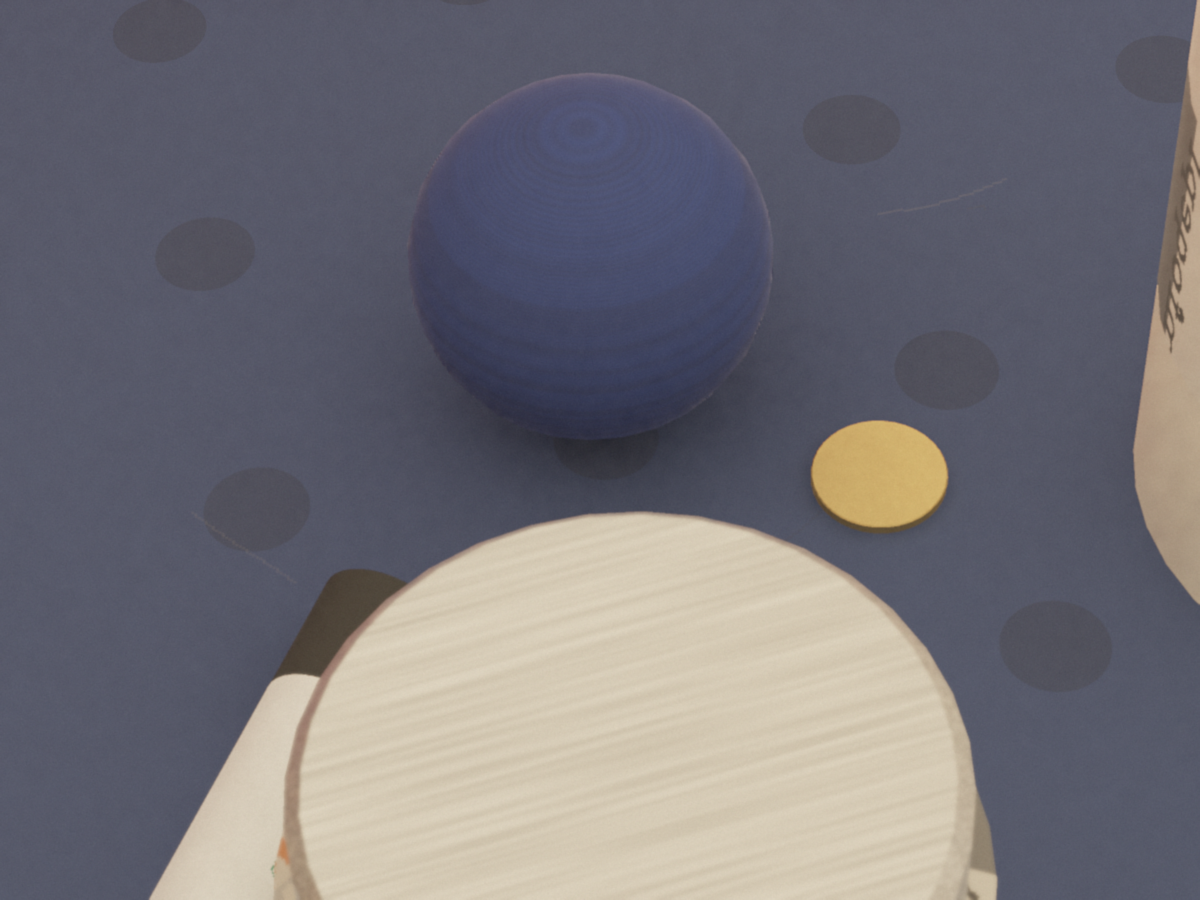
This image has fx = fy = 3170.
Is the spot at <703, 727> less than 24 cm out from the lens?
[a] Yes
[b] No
[b] No

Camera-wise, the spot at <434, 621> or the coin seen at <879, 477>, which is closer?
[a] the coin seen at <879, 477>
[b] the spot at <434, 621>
[b] the spot at <434, 621>

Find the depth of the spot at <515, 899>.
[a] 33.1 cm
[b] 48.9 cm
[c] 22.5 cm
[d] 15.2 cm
[a] 33.1 cm

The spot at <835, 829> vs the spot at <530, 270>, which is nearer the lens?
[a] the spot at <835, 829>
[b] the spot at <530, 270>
[a] the spot at <835, 829>

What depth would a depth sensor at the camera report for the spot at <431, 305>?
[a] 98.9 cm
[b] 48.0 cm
[b] 48.0 cm

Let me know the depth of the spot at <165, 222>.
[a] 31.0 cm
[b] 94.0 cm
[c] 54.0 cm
[c] 54.0 cm

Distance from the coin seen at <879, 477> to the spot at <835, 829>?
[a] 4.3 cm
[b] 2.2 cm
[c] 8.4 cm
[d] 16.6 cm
[d] 16.6 cm

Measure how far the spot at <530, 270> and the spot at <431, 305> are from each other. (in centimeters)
2.1 cm

